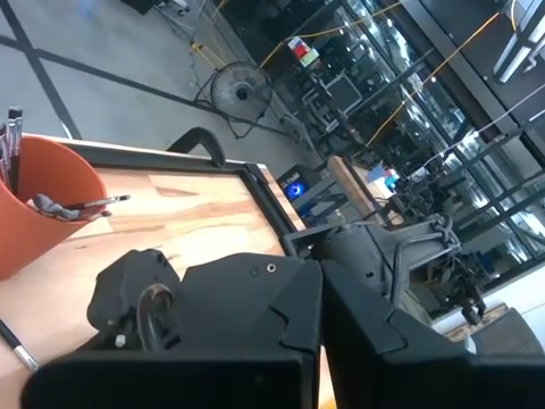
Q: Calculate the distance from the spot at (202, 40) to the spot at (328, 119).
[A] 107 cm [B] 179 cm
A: B
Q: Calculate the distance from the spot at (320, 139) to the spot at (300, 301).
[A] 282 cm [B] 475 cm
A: B
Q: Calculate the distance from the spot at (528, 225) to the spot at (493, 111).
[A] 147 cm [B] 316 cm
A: A
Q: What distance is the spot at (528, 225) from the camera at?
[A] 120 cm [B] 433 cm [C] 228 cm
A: B
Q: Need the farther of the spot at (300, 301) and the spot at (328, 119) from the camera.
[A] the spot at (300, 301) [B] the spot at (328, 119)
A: B
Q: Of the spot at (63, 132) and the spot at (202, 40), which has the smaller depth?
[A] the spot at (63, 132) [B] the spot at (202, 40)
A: A
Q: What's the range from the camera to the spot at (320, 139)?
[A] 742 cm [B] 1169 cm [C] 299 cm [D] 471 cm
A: D
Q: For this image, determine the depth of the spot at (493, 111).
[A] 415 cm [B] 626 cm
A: A
